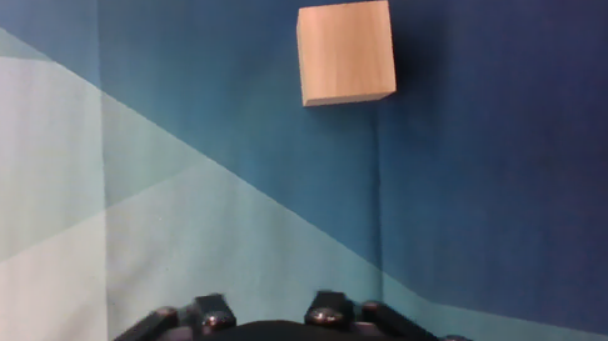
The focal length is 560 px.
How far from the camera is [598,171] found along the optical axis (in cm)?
44.1

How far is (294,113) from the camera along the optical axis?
1.410 ft

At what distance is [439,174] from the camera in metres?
0.44

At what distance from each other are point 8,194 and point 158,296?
138mm

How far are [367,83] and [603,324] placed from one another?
0.864 ft

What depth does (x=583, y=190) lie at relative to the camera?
441mm

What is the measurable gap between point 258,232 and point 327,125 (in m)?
0.10

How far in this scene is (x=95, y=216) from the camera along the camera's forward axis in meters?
0.43

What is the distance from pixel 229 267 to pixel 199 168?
3.13 inches

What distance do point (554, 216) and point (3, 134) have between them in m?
0.42

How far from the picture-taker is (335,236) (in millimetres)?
434

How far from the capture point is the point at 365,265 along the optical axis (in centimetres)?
43.5

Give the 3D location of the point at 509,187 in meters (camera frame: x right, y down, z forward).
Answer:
(0.156, 0.013, 0.439)

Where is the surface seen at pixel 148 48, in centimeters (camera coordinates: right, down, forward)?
(-11.9, -9.4, 42.4)

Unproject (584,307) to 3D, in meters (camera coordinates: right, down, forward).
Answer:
(0.212, 0.104, 0.444)

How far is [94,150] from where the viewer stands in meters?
0.42

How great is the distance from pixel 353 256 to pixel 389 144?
90 mm

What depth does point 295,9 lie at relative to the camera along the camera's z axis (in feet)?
1.40
